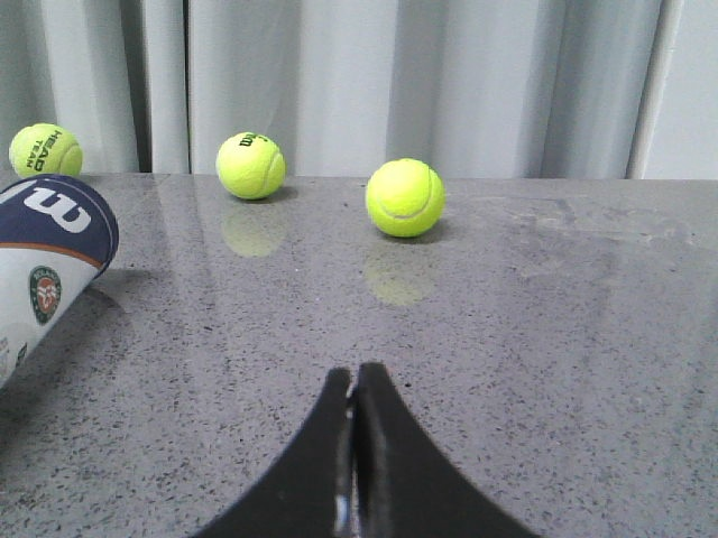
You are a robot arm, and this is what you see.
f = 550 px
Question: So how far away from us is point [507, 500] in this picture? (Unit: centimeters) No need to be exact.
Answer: Looks like 22 cm.

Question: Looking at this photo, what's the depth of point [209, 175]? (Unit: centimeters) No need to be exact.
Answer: Approximately 65 cm.

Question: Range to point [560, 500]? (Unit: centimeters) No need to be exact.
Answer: 22 cm.

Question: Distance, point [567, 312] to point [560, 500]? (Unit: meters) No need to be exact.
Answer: 0.17 m or so.

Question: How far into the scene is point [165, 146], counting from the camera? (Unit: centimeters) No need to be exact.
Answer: Approximately 65 cm.

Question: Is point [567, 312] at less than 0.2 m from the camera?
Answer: No

